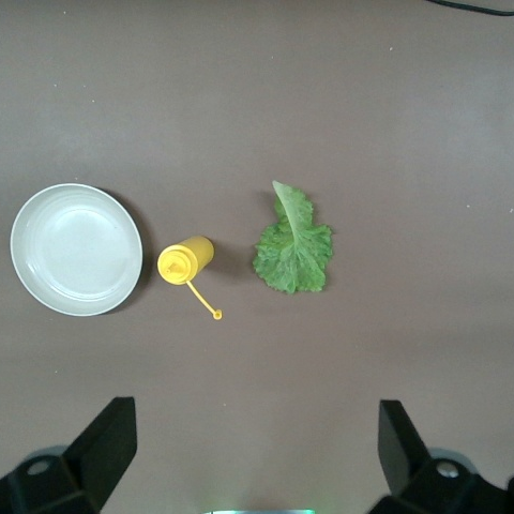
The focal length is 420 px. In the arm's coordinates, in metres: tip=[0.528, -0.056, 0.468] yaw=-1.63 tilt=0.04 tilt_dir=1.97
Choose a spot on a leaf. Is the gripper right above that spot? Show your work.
Leaf: pixel (293, 246)
Spot straight below the gripper: (288, 258)
Offset right in the picture ~ 0.009 m
Offset up in the picture ~ 0.018 m
Picture right, in the arm's axes = (cos(yaw), sin(yaw)) = (cos(-1.63), sin(-1.63)) = (-0.059, -0.998)
Picture up, in the arm's axes = (-sin(yaw), cos(yaw)) = (0.998, -0.059)
Move = offset right * picture right + offset up * picture up = 0.009 * (-0.059, -0.998) + 0.018 * (0.998, -0.059) = (0.017, -0.010) m
Goal = tip + move = (0.528, -0.056) + (0.017, -0.010) = (0.545, -0.066) m
Distance to move = sqrt(0.017**2 + (-0.010)**2) = 0.01972 m
Lined up (within 0.02 m)? 0.01972 < 0.02, so yes
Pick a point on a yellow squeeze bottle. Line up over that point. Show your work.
Yellow squeeze bottle: pixel (182, 259)
Spot straight below the gripper: (288, 258)
Offset right in the picture ~ -0.119 m
Offset up in the picture ~ 0.018 m
Picture right, in the arm's axes = (cos(yaw), sin(yaw)) = (cos(-1.63), sin(-1.63)) = (-0.059, -0.998)
Picture up, in the arm's axes = (-sin(yaw), cos(yaw)) = (0.998, -0.059)
Move = offset right * picture right + offset up * picture up = -0.119 * (-0.059, -0.998) + 0.018 * (0.998, -0.059) = (0.025, 0.118) m
Goal = tip + move = (0.528, -0.056) + (0.025, 0.118) = (0.553, 0.062) m
Distance to move = sqrt(0.025**2 + 0.118**2) = 0.121 m
Lined up already (within 0.02 m)? 0.121 >= 0.02, so no
